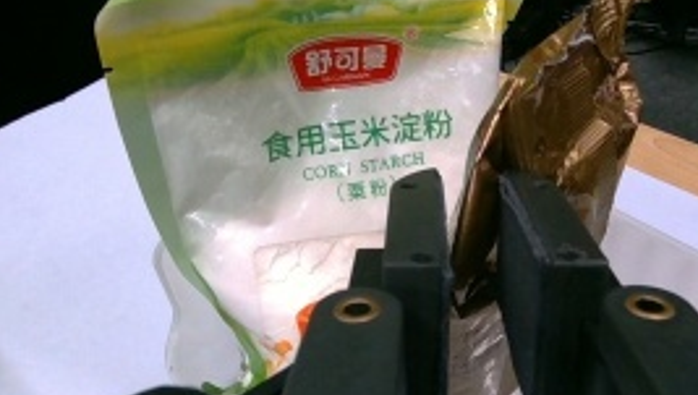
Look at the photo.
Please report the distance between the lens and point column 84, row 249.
~350 millimeters.
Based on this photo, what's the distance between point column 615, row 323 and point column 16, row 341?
~319 millimeters.
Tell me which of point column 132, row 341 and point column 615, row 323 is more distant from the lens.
Point column 132, row 341.
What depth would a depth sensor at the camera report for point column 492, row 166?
~101 millimeters.
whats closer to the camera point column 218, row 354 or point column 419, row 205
Point column 419, row 205.
